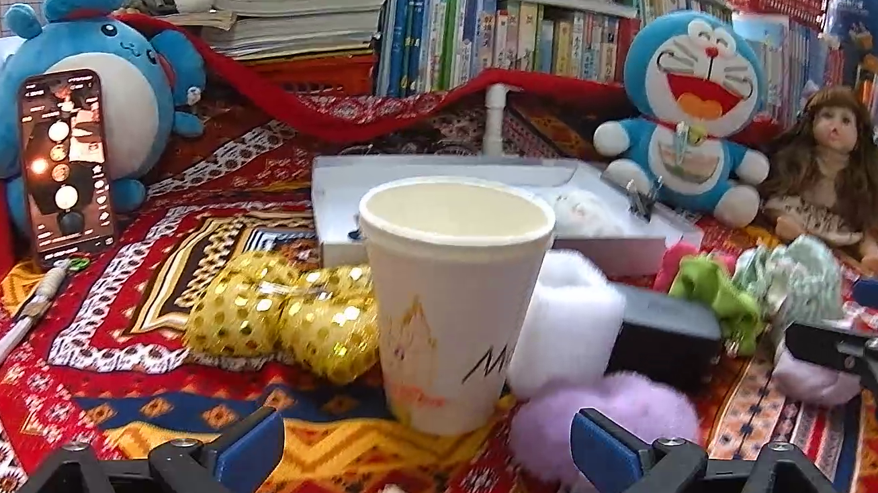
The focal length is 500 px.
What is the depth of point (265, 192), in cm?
49.6
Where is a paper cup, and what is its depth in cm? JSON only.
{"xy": [454, 249], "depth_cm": 16.7}
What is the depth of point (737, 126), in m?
0.48
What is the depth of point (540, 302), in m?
0.21
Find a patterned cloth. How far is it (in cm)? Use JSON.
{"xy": [103, 373], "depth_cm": 22.6}
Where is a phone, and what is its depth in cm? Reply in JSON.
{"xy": [62, 122], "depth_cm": 32.0}
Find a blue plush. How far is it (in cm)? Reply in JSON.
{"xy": [693, 74], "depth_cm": 45.6}
